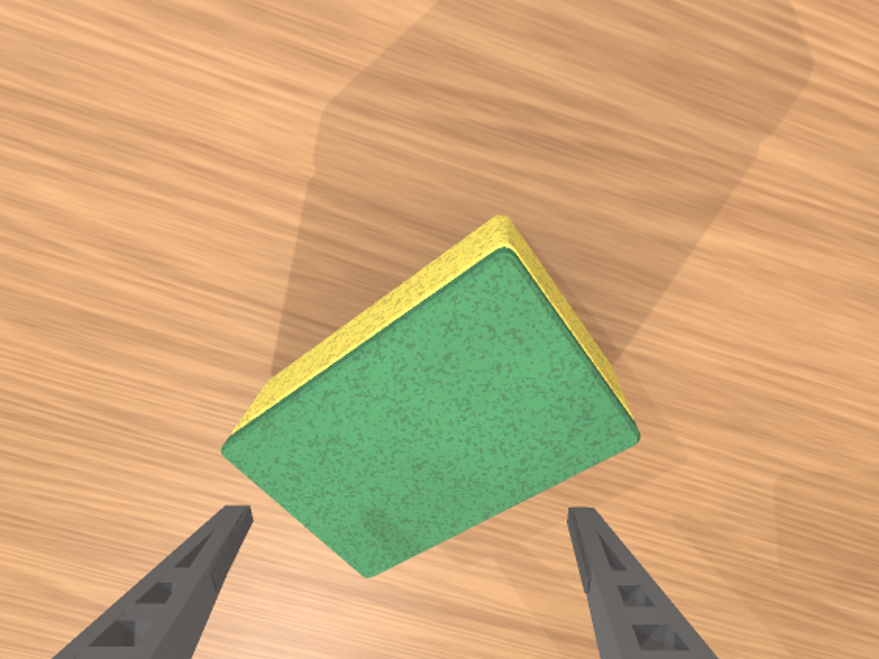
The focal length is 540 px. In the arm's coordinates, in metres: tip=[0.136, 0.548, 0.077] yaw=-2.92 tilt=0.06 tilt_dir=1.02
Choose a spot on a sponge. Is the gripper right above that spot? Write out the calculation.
Sponge: at (436, 406)
Where the gripper would land: (422, 442)
Gap right in the picture ≈ 0.003 m
Gap up in the picture ≈ 0.011 m
Picture right, in the arm's axes = (cos(yaw), sin(yaw)) = (cos(-2.92), sin(-2.92)) = (-0.976, -0.220)
Picture up, in the arm's axes = (-sin(yaw), cos(yaw)) = (0.220, -0.976)
Move = gap right × picture right + gap up × picture up = 0.003 × (-0.976, -0.220) + 0.011 × (0.220, -0.976) = (-0.001, -0.011) m
New position = tip + move = (0.136, 0.548) + (-0.001, -0.011) = (0.135, 0.537) m
Length of the move = √((-0.001)² + (-0.011)²) = 0.011 m
Lined up (within 0.02 m)? 0.011 < 0.02, so yes
